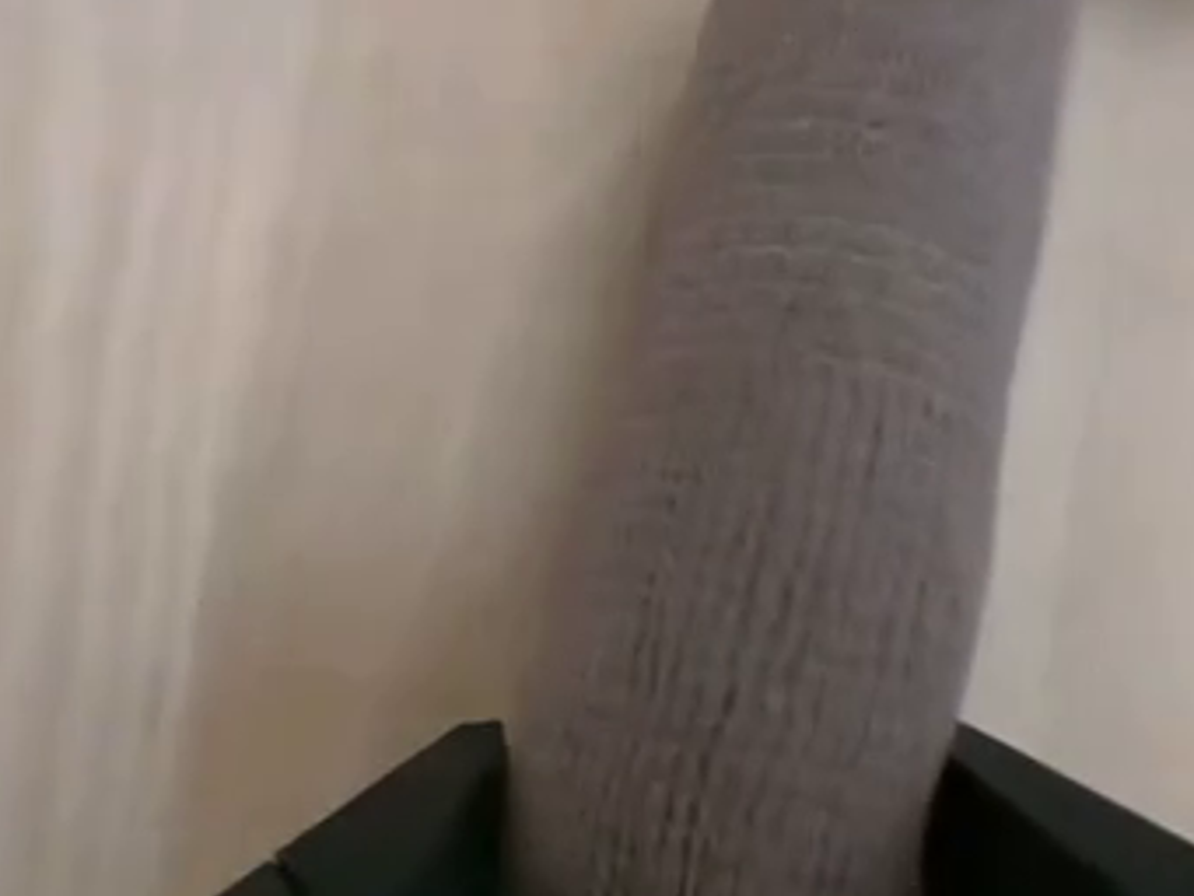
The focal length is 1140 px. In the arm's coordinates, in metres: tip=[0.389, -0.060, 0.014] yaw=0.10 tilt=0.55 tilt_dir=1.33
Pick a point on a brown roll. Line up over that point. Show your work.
Brown roll: at (779, 491)
Spot straight below the gripper: (702, 768)
Offset right in the picture ≈ 0.000 m
Offset up in the picture ≈ 0.022 m
Picture right, in the arm's axes = (cos(yaw), sin(yaw)) = (cos(0.10), sin(0.10)) = (0.995, 0.100)
Picture up, in the arm's axes = (-sin(yaw), cos(yaw)) = (-0.100, 0.995)
Move = offset right × picture right + offset up × picture up = 0.000 × (0.995, 0.100) + 0.022 × (-0.100, 0.995) = (-0.002, 0.022) m
Target = tip + move = (0.389, -0.060) + (-0.002, 0.022) = (0.387, -0.038) m
Distance to move = √((-0.002)² + 0.022²) = 0.022 m
Lined up to begin with (within 0.02 m)? 0.022 ≥ 0.02, so no
